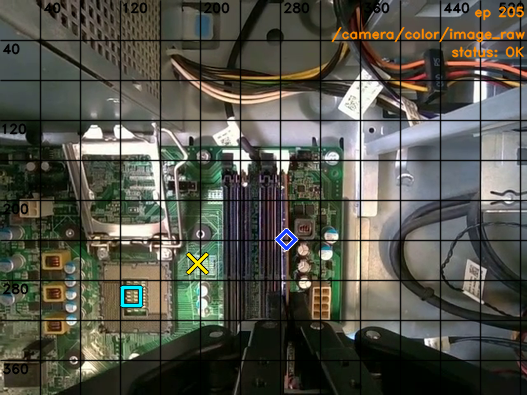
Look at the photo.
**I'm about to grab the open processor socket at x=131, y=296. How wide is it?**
About 1.6 in, judging by the image.

